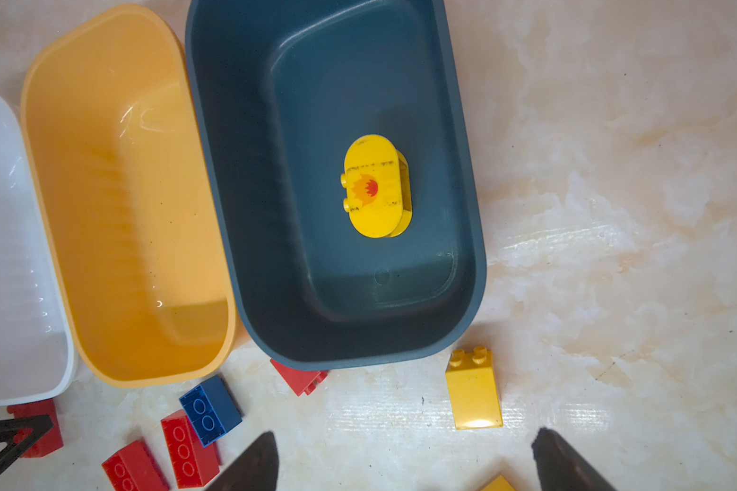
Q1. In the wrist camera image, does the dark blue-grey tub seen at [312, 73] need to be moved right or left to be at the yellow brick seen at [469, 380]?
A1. right

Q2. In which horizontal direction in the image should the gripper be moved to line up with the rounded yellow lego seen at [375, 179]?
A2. left

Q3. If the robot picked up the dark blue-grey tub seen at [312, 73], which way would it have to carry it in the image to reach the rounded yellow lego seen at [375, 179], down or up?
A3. down

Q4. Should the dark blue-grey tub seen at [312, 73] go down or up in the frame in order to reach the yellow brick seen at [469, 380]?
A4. down

